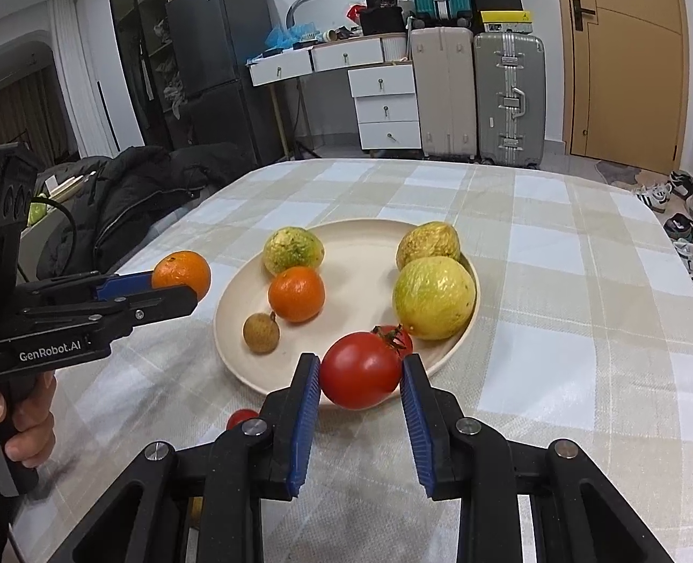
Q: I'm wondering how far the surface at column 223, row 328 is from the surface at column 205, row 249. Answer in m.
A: roughly 0.188 meters
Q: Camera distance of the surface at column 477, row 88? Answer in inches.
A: About 50.2 inches.
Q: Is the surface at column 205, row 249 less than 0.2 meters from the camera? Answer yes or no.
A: no
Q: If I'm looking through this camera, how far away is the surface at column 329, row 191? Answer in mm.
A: I'd estimate 452 millimeters.
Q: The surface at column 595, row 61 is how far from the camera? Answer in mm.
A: The surface at column 595, row 61 sits about 1169 millimeters away.
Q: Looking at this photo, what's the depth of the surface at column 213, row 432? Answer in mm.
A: Depth: 186 millimeters.
